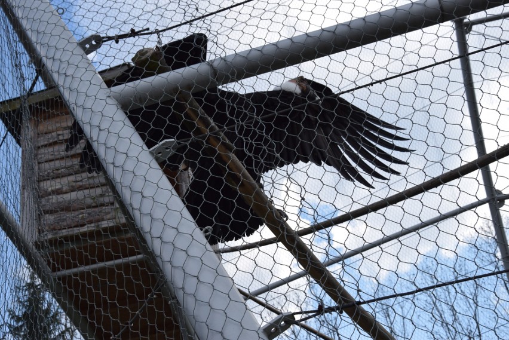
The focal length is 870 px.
**Question:** Does the metal clamp near (x=278, y=325) measure less than 4.1 centimetres from side to side? Reply YES or NO.
**Answer:** NO

